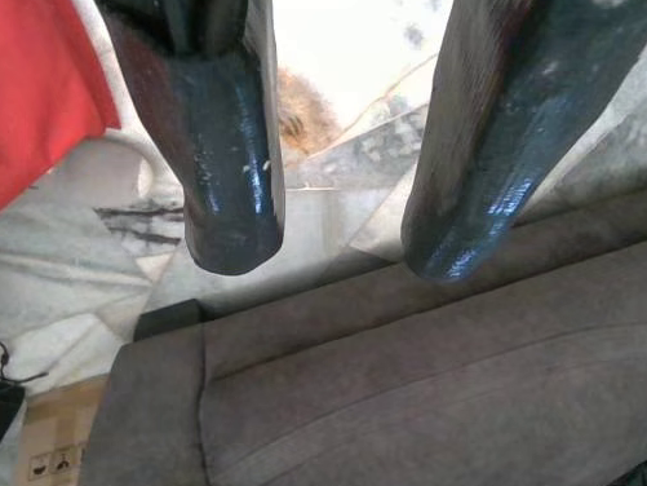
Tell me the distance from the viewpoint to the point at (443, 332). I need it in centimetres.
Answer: 76.2 centimetres or so.
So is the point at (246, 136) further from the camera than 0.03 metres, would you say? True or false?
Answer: True
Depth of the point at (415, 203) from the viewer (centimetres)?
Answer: Close to 10.0 centimetres.
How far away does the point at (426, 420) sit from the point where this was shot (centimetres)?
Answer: About 69.5 centimetres.
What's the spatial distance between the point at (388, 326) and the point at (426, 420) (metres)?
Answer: Roughly 0.163 metres in a straight line.
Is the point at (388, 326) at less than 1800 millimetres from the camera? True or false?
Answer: True
